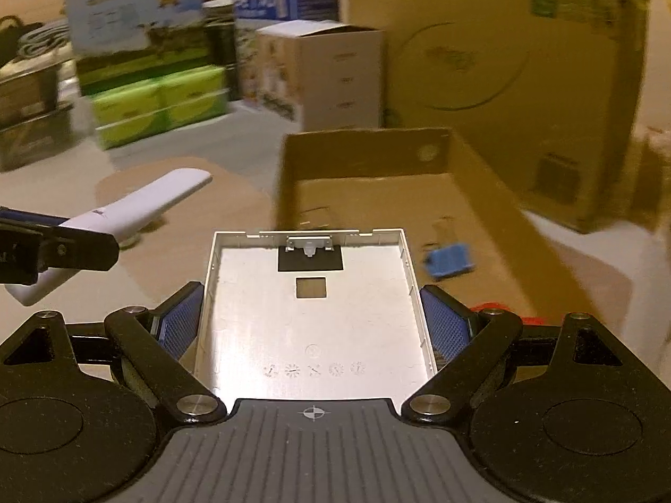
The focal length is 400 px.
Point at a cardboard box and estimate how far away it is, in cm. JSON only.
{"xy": [318, 70], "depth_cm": 48.2}
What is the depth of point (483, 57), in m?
0.405
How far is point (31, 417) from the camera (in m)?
0.044
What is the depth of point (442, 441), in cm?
4.8
